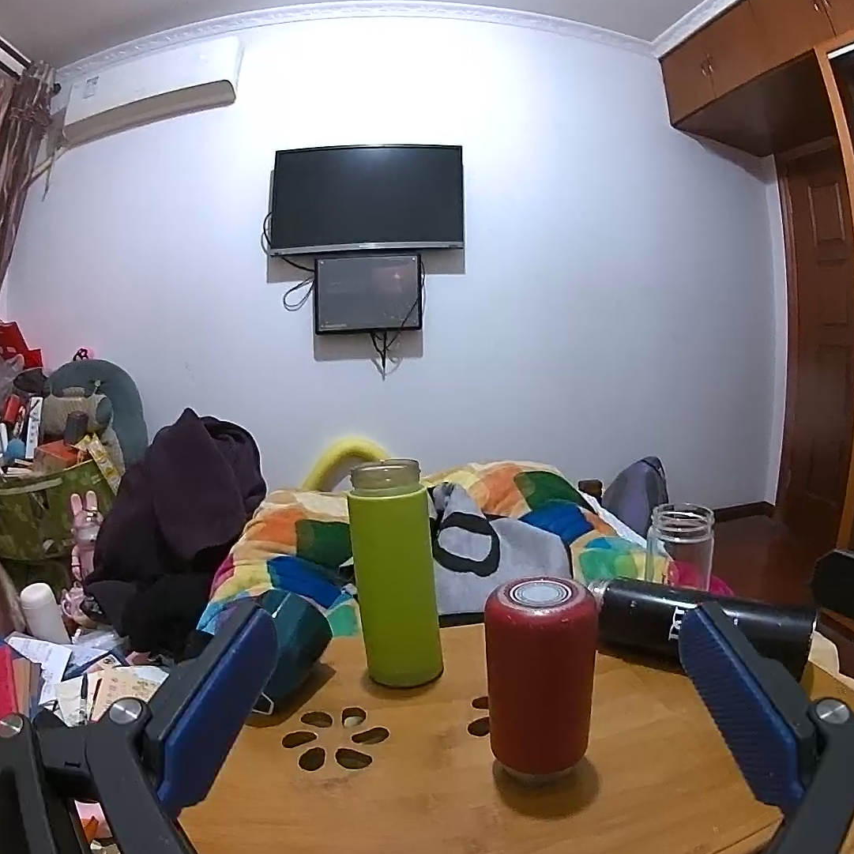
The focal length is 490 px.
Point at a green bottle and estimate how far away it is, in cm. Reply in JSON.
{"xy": [393, 573], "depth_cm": 35.3}
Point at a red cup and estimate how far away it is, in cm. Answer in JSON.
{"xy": [541, 680], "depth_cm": 23.1}
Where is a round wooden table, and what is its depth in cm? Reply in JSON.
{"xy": [401, 821], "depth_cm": 22.6}
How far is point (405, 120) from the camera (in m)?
1.586
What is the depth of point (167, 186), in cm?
141.6
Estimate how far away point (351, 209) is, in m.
1.588
